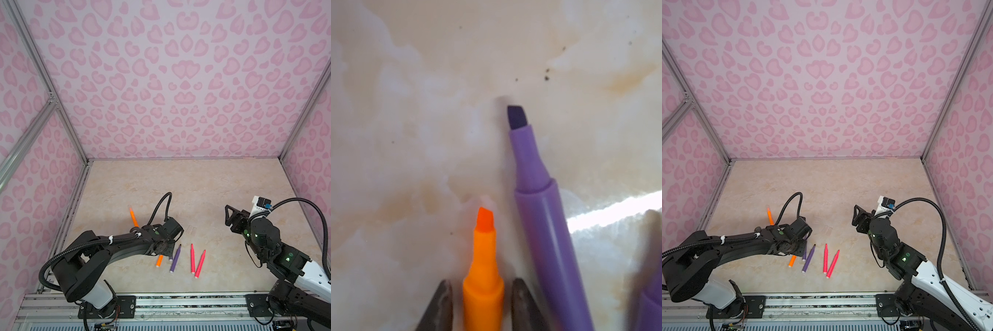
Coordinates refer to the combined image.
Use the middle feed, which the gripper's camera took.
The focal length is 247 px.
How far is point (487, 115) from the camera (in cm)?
8.2
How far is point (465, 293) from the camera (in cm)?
8.2
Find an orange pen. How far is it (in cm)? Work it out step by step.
Position in the image: (482, 276)
Edges: (462, 290), (503, 290)
Span in pixels = 503 − 462 = 41 px
Real span ≈ 1.4 cm
Depth = focal length × real span / span in pixels = 247 × 1.4 / 41 = 8.4 cm
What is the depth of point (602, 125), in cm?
8.1
